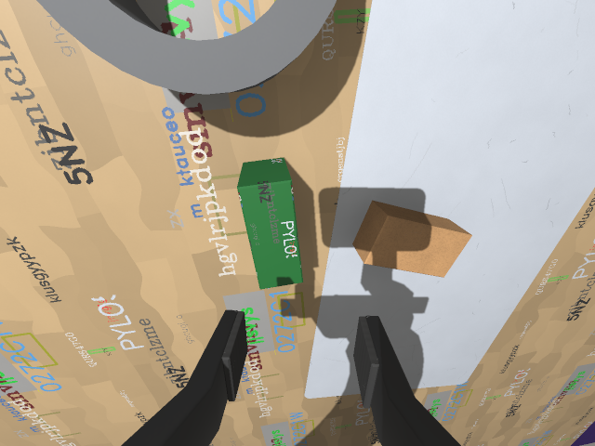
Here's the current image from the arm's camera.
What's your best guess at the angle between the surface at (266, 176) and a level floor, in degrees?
90 degrees
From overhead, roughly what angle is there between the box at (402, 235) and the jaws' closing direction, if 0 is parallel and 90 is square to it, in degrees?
16 degrees
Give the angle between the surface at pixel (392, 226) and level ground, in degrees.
0 degrees
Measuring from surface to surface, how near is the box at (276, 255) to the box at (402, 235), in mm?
45 millimeters
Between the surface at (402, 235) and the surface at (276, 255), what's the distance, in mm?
85 millimeters
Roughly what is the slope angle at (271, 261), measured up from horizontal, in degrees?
0 degrees
